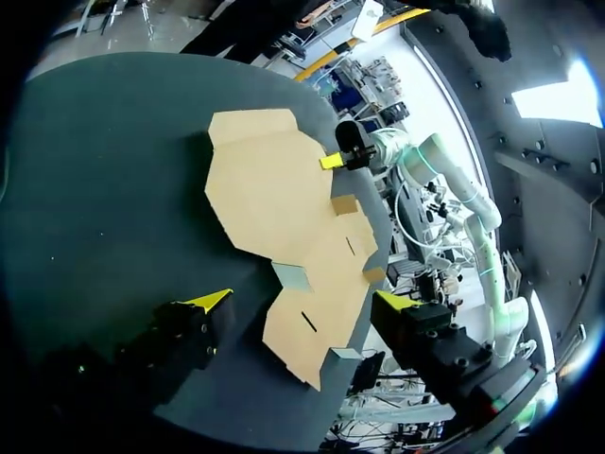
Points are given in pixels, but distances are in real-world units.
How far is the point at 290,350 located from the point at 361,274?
0.252 metres

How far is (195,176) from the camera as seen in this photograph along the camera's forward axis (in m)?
0.198

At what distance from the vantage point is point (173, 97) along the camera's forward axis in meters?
0.193

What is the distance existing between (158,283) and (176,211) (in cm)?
7.3

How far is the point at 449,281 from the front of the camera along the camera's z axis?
4.002m

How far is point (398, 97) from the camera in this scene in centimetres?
352.9

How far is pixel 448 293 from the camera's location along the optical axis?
4024mm

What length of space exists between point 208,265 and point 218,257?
0.050 feet

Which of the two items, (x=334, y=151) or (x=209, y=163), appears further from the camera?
(x=334, y=151)

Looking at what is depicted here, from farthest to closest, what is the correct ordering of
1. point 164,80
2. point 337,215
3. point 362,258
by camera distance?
point 362,258
point 337,215
point 164,80

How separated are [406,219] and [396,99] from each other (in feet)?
12.538

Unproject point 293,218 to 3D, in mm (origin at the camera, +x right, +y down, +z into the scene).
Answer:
(-15, -5, 279)

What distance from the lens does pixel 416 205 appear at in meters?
1.940

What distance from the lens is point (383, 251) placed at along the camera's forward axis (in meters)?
0.593

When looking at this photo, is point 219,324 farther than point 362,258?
No

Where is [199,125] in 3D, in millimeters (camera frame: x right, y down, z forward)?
(-141, -131, 221)

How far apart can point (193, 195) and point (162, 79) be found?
203 mm

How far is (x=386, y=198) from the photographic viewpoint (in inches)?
53.23

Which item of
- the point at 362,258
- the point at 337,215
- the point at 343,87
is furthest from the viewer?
the point at 343,87

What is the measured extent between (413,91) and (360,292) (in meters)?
4.872

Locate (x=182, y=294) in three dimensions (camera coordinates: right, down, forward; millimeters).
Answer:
(-110, 66, 149)

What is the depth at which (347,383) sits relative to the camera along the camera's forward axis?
262 mm

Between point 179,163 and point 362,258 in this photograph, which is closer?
point 179,163
